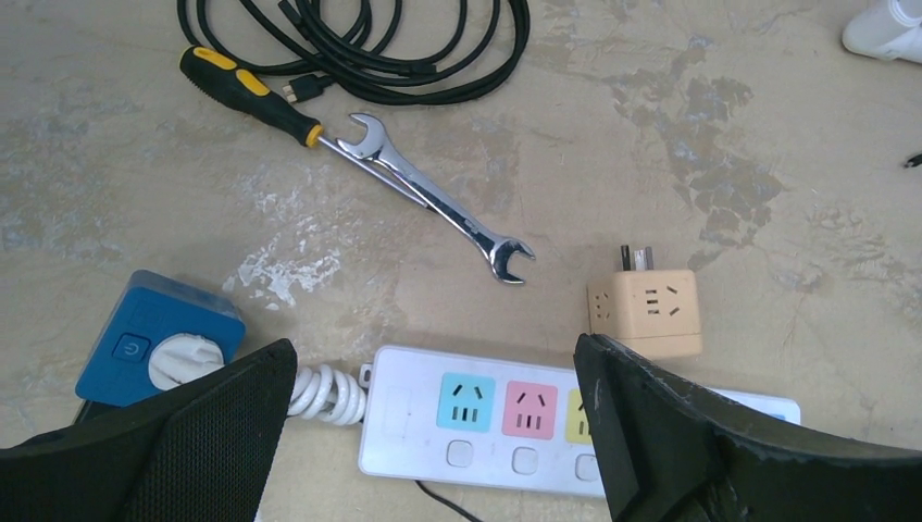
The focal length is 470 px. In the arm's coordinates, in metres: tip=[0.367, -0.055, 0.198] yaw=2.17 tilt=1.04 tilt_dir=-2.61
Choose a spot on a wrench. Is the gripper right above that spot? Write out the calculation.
Wrench: pixel (375, 151)
Spot straight below the gripper: (424, 349)
Gap right in the image ≈ -0.038 m
Gap up in the image ≈ 0.138 m
Image right, in the arm's axes = (cos(yaw), sin(yaw)) = (cos(2.17), sin(2.17)) = (-0.564, 0.826)
Image up, in the arm's axes = (-sin(yaw), cos(yaw)) = (-0.826, -0.564)
Move = gap right · image right + gap up · image up = -0.038 · (-0.564, 0.826) + 0.138 · (-0.826, -0.564) = (-0.093, -0.109) m
New position = tip + move = (0.367, -0.055) + (-0.093, -0.109) = (0.274, -0.164) m
Length of the move = √((-0.093)² + (-0.109)²) = 0.143 m
Lined up (within 0.02 m)? 0.143 ≥ 0.02, so no
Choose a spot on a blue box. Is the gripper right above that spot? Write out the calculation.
Blue box: pixel (164, 309)
Spot straight below the gripper: (424, 349)
Gap right in the image ≈ -0.134 m
Gap up in the image ≈ 0.018 m
Image right, in the arm's axes = (cos(yaw), sin(yaw)) = (cos(2.17), sin(2.17)) = (-0.564, 0.826)
Image up, in the arm's axes = (-sin(yaw), cos(yaw)) = (-0.826, -0.564)
Move = gap right · image right + gap up · image up = -0.134 · (-0.564, 0.826) + 0.018 · (-0.826, -0.564) = (0.061, -0.121) m
New position = tip + move = (0.367, -0.055) + (0.061, -0.121) = (0.428, -0.176) m
Length of the move = √(0.061² + (-0.121)²) = 0.136 m
Lined up (within 0.02 m)? 0.136 ≥ 0.02, so no
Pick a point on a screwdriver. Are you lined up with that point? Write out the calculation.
Screwdriver: pixel (225, 82)
Spot straight below the gripper: (424, 349)
Gap right in the image ≈ -0.135 m
Gap up in the image ≈ 0.172 m
Image right, in the arm's axes = (cos(yaw), sin(yaw)) = (cos(2.17), sin(2.17)) = (-0.564, 0.826)
Image up, in the arm's axes = (-sin(yaw), cos(yaw)) = (-0.826, -0.564)
Move = gap right · image right + gap up · image up = -0.135 · (-0.564, 0.826) + 0.172 · (-0.826, -0.564) = (-0.066, -0.209) m
New position = tip + move = (0.367, -0.055) + (-0.066, -0.209) = (0.301, -0.264) m
Length of the move = √((-0.066)² + (-0.209)²) = 0.219 m
Lined up (within 0.02 m)? 0.219 ≥ 0.02, so no
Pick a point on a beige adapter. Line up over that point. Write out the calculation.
Beige adapter: pixel (645, 312)
Spot straight below the gripper: (424, 349)
Gap right in the image ≈ 0.135 m
Gap up in the image ≈ 0.023 m
Image right, in the arm's axes = (cos(yaw), sin(yaw)) = (cos(2.17), sin(2.17)) = (-0.564, 0.826)
Image up, in the arm's axes = (-sin(yaw), cos(yaw)) = (-0.826, -0.564)
Move = gap right · image right + gap up · image up = 0.135 · (-0.564, 0.826) + 0.023 · (-0.826, -0.564) = (-0.095, 0.099) m
New position = tip + move = (0.367, -0.055) + (-0.095, 0.099) = (0.272, 0.044) m
Length of the move = √((-0.095)² + 0.099²) = 0.137 m
Already lined up (within 0.02 m)? 0.137 ≥ 0.02, so no
